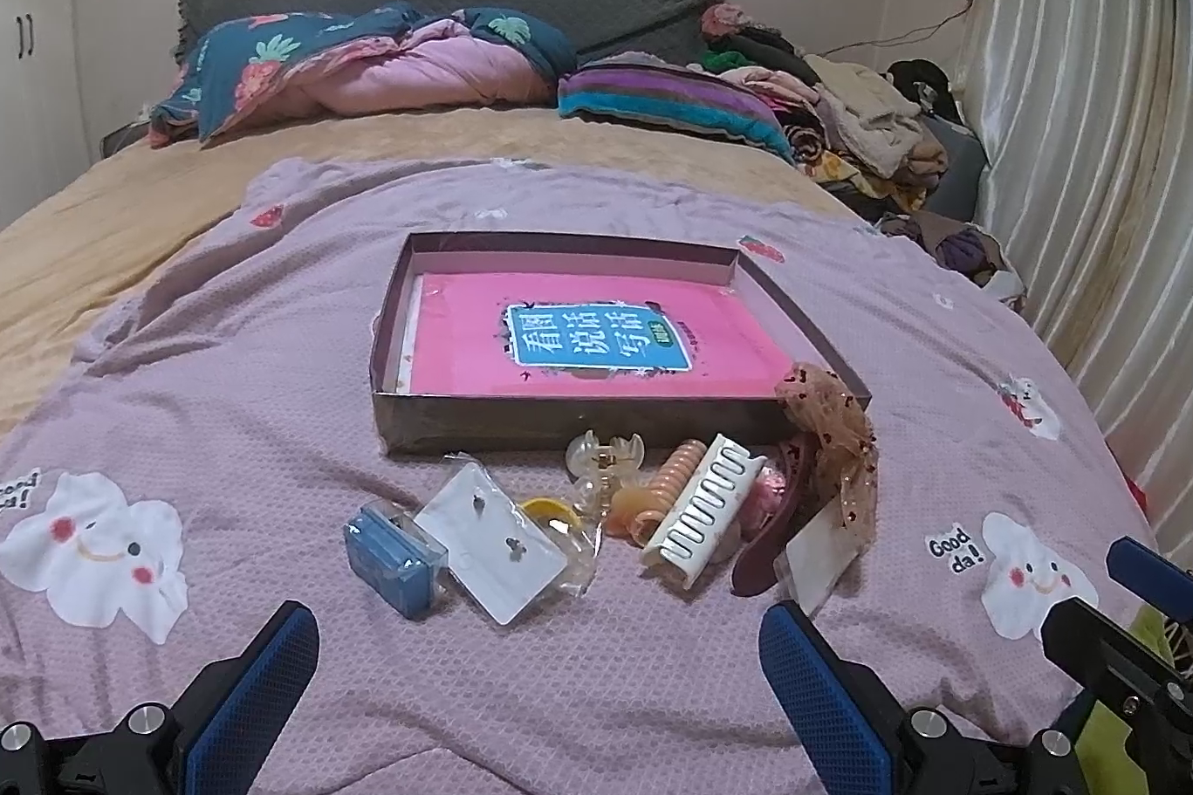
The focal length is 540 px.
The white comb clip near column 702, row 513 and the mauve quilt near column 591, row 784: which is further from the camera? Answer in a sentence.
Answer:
From the camera's viewpoint, the farther of the white comb clip near column 702, row 513 and the mauve quilt near column 591, row 784 is the white comb clip.
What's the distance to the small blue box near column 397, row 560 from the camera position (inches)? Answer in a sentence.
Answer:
The small blue box near column 397, row 560 is at a depth of 8.3 inches.
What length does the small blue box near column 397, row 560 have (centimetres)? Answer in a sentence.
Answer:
A ruler laid along the small blue box near column 397, row 560 would read about 4.9 centimetres.
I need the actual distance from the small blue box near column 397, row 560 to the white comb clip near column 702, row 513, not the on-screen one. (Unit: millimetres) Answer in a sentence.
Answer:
Measured point to point, the small blue box near column 397, row 560 and the white comb clip near column 702, row 513 are 134 millimetres apart.
